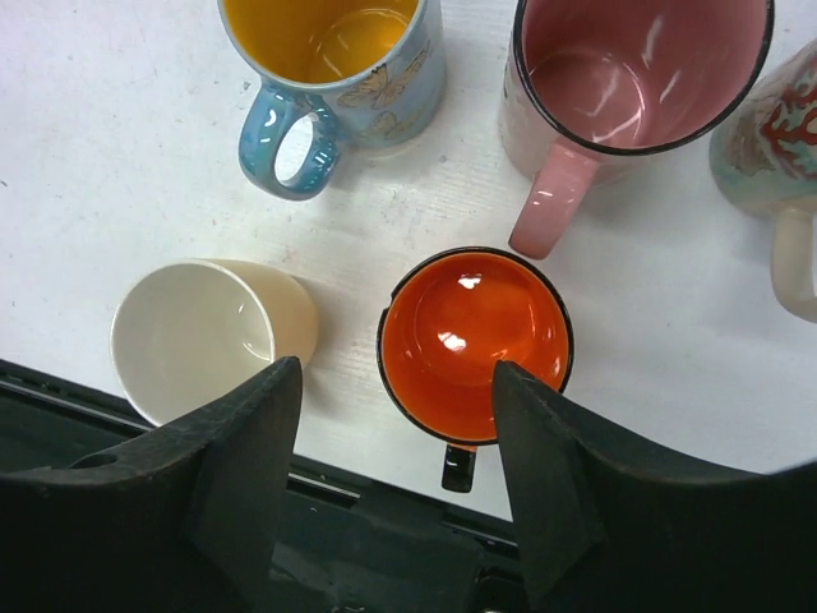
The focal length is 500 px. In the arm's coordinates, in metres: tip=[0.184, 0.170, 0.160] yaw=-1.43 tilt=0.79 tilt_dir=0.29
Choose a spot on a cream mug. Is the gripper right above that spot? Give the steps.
Cream mug: pixel (206, 337)
Where the gripper would land: (437, 313)
Gap right in the picture: about -0.131 m
Gap up in the picture: about -0.014 m
Picture right, in the arm's axes = (cos(yaw), sin(yaw)) = (cos(-1.43), sin(-1.43)) = (0.140, -0.990)
Picture up, in the arm's axes = (-sin(yaw), cos(yaw)) = (0.990, 0.140)
Move = gap right * picture right + gap up * picture up = -0.131 * (0.140, -0.990) + (-0.014) * (0.990, 0.140) = (-0.032, 0.128) m
New position = tip + move = (0.184, 0.170) + (-0.032, 0.128) = (0.152, 0.298) m
Length of the move = sqrt((-0.032)^2 + 0.128^2) = 0.132 m
Lined up (within 0.02 m)? 0.132 >= 0.02, so no
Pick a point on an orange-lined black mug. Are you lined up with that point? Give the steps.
Orange-lined black mug: pixel (475, 337)
Where the gripper would land: (437, 313)
Gap right in the picture: about 0.023 m
Gap up in the picture: about -0.014 m
Picture right, in the arm's axes = (cos(yaw), sin(yaw)) = (cos(-1.43), sin(-1.43)) = (0.140, -0.990)
Picture up, in the arm's axes = (-sin(yaw), cos(yaw)) = (0.990, 0.140)
Move = gap right * picture right + gap up * picture up = 0.023 * (0.140, -0.990) + (-0.014) * (0.990, 0.140) = (-0.011, -0.025) m
New position = tip + move = (0.184, 0.170) + (-0.011, -0.025) = (0.173, 0.145) m
Length of the move = sqrt((-0.011)^2 + (-0.025)^2) = 0.027 m
Lined up (within 0.02 m)? 0.027 >= 0.02, so no
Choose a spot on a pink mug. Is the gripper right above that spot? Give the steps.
Pink mug: pixel (638, 77)
Where the gripper would land: (437, 313)
Gap right in the picture: about 0.107 m
Gap up in the picture: about 0.131 m
Picture right, in the arm's axes = (cos(yaw), sin(yaw)) = (cos(-1.43), sin(-1.43)) = (0.140, -0.990)
Picture up, in the arm's axes = (-sin(yaw), cos(yaw)) = (0.990, 0.140)
Move = gap right * picture right + gap up * picture up = 0.107 * (0.140, -0.990) + 0.131 * (0.990, 0.140) = (0.145, -0.088) m
New position = tip + move = (0.184, 0.170) + (0.145, -0.088) = (0.329, 0.082) m
Length of the move = sqrt(0.145^2 + (-0.088)^2) = 0.170 m
Lined up (within 0.02 m)? 0.170 >= 0.02, so no
